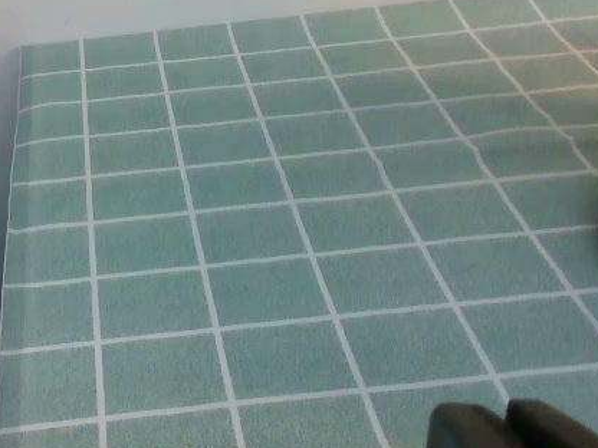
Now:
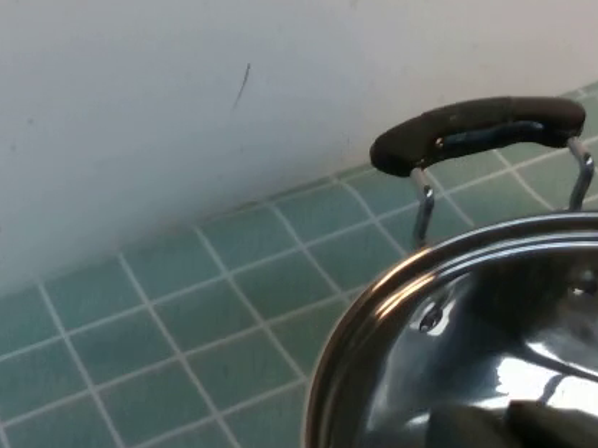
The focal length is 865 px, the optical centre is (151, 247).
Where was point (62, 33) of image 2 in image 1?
out of view
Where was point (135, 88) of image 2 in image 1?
out of view
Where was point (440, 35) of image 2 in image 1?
out of view
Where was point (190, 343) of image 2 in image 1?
[514, 53]
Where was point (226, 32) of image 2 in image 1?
out of view
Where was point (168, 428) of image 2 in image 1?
[486, 95]
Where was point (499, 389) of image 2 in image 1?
out of view
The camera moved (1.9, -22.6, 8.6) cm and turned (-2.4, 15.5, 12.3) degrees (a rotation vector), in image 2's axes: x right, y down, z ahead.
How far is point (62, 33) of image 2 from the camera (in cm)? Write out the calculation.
Match in image 1: out of view, so can't triangulate
Estimated depth ~ 43.0 cm
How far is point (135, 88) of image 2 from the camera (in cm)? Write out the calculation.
Match in image 1: out of view, so can't triangulate
Estimated depth ~ 47.1 cm
